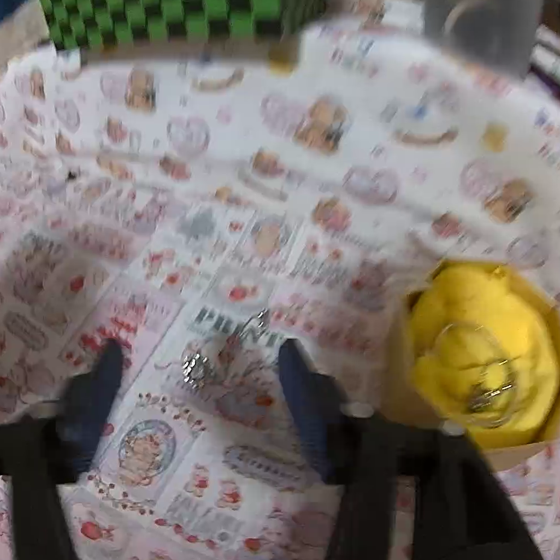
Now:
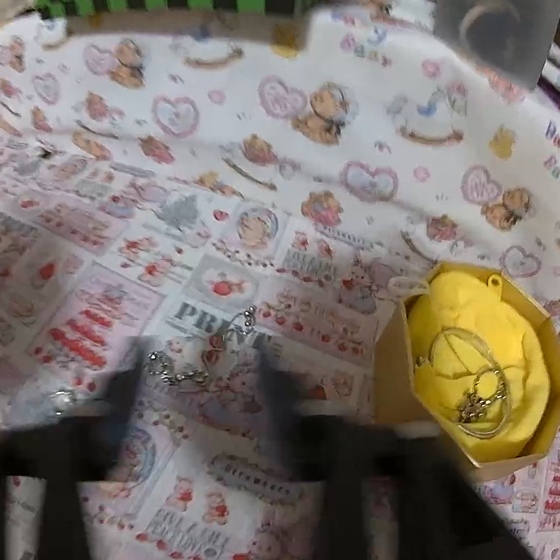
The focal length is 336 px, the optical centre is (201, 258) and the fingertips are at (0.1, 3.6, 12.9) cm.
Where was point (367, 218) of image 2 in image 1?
[374, 221]
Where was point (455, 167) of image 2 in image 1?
[451, 165]
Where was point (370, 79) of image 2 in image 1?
[361, 89]
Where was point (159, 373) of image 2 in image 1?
[180, 372]
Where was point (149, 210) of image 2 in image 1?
[169, 224]
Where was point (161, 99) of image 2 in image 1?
[173, 121]
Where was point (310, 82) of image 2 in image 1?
[306, 97]
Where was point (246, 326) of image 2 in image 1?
[260, 327]
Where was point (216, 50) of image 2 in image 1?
[219, 72]
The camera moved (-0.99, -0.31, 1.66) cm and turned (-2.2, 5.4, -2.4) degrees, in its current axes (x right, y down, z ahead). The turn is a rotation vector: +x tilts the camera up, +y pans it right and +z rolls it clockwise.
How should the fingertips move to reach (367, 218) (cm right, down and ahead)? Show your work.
Match in image 1: (374, 221)
Lens distortion: large, but it mostly cancels out here
Corrected for the turn = (374, 221) rotated by (2.2, -5.4, 2.4) degrees = (338, 216)
Shift in x = 338 - 367 = -29 px
Pixels from centre = 338 - 201 = 137 px
Depth = (focal length * move right - pixels from centre * move ahead) / shift = (336 * (-0.99) - 137 * 1.66) / (-29) = (-332.64 - 227.42) / (-29) = -560.06 / (-29) = 19.3 cm
Right of the camera ~ 10.5 cm
Down from the camera ~ -2.5 cm
Offset = (right, down, depth) - fingertips = (10.5, -2.5, 19.3) - (0.1, 3.6, 12.9) = (10.4, -6.1, 6.4) cm
Would closing now pinch that exact spot? no
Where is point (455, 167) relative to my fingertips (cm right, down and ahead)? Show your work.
Match in image 1: (451, 165)
Lens distortion: large, but it mostly cancels out here
Corrected for the turn = (451, 165) rotated by (2.2, -5.4, 2.4) degrees = (411, 167)
Shift in x = 411 - 455 = -44 px
Pixels from centre = 411 - 201 = 210 px
Depth = (focal length * move right - pixels from centre * move ahead) / shift = (336 * (-0.99) - 210 * 1.66) / (-44) = (-332.64 - 348.6) / (-44) = -681.24 / (-44) = 15.5 cm
Right of the camera ~ 15.4 cm
Down from the camera ~ -5.6 cm
Offset = (right, down, depth) - fingertips = (15.4, -5.6, 15.5) - (0.1, 3.6, 12.9) = (15.3, -9.2, 2.6) cm
Would closing now pinch that exact spot? no
